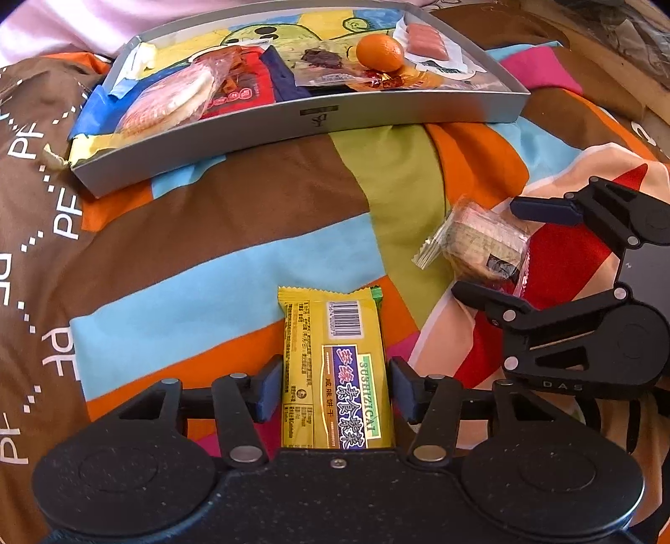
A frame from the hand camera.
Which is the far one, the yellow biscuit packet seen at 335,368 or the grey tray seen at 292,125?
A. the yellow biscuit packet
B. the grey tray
B
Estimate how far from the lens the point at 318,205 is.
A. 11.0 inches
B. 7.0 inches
B
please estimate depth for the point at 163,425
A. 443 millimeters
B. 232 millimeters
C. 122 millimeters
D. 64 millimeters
D
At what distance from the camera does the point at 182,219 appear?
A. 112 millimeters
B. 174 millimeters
B
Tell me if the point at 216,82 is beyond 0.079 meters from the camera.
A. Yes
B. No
A
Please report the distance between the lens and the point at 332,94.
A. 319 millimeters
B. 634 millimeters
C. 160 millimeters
C
